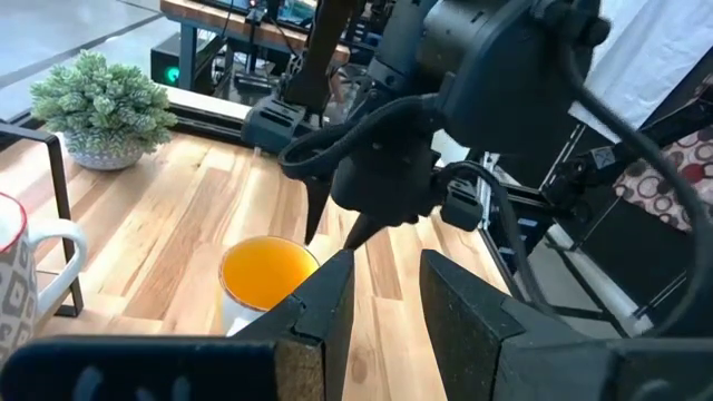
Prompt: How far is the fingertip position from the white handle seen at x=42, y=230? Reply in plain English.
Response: The fingertips are 24.0 centimetres from the white handle seen at x=42, y=230.

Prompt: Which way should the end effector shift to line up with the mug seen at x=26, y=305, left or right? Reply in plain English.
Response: My answer: left.

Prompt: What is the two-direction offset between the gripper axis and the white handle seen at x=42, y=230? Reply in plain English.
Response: In the gripper frame, pointing the fingers straight at the white handle seen at x=42, y=230 calls for a shift of 21.1 centimetres left and 3.7 centimetres down.

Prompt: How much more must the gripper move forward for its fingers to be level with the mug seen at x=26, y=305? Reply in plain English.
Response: I'd say 9.5 centimetres.

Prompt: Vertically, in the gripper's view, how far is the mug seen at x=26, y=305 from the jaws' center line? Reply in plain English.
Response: Jog 8.4 centimetres down.

